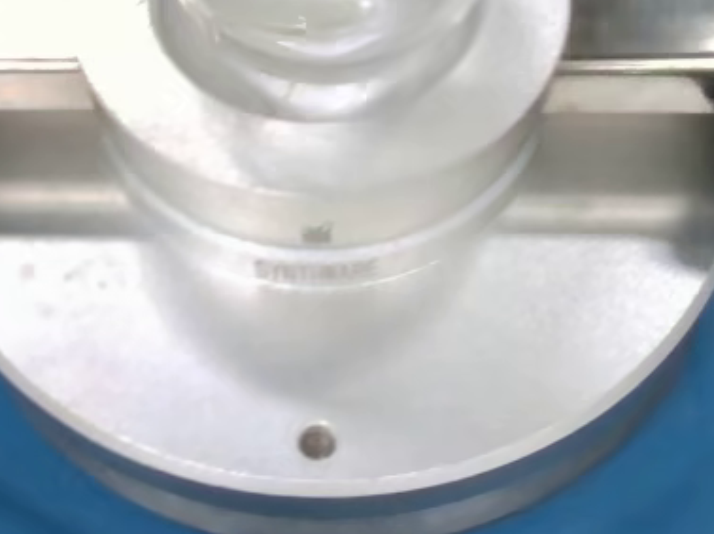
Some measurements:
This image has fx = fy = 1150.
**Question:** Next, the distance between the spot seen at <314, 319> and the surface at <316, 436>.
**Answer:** 19 mm

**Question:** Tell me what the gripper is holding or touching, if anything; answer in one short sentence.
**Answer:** I can't tell for sure whether the gripper is holding or touching anything here.

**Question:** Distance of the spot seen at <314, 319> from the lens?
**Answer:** 183 mm

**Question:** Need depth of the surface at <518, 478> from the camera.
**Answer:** 182 mm

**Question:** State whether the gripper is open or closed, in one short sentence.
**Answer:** It isn't clear from this view whether the gripper is open or closed.

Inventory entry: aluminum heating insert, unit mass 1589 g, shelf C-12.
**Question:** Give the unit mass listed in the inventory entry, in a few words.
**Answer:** 1589 g

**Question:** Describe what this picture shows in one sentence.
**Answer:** A close-up shows a clear, rounded glass object sitting in a round silver metal piece with a wide disc-shaped base, with metal bars on either side and a blue surface below.

